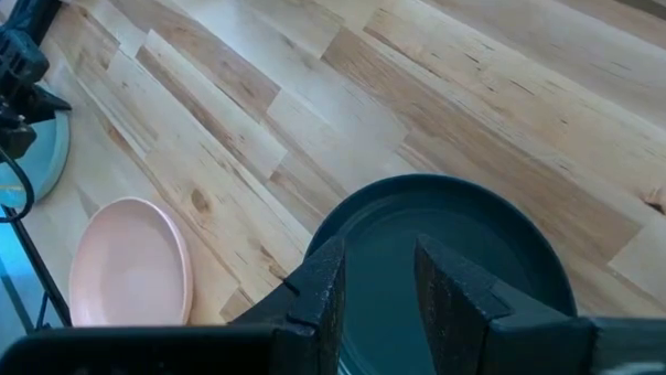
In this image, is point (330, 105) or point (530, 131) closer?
point (530, 131)

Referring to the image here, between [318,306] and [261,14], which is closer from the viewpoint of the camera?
[318,306]

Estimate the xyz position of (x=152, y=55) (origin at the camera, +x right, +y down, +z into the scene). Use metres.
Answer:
(-0.229, -0.167, 0.461)

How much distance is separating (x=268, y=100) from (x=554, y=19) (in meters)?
0.26

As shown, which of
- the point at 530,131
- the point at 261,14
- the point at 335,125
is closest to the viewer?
the point at 530,131

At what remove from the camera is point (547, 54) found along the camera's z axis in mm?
260

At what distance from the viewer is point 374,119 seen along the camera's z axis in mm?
317

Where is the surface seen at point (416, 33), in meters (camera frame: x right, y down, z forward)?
(0.072, -0.133, 0.308)

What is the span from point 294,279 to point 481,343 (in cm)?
3.7

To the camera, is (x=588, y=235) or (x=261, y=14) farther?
(x=261, y=14)

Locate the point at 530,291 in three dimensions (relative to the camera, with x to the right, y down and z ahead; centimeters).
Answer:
(13.6, 7.1, 23.8)

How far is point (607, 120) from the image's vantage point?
0.24 m

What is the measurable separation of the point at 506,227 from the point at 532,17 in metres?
0.16

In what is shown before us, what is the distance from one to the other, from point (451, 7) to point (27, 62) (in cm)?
45.2

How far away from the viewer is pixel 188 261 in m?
0.37

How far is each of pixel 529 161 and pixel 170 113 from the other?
39.0 centimetres

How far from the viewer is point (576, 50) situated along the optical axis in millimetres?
252

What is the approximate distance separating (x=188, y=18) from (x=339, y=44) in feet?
0.71

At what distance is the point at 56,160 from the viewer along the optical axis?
1.656 feet

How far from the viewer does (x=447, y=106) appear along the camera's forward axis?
0.29 meters

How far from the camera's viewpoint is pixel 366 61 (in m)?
0.33

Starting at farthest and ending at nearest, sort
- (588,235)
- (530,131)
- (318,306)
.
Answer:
(530,131) → (588,235) → (318,306)

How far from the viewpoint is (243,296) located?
36.1cm
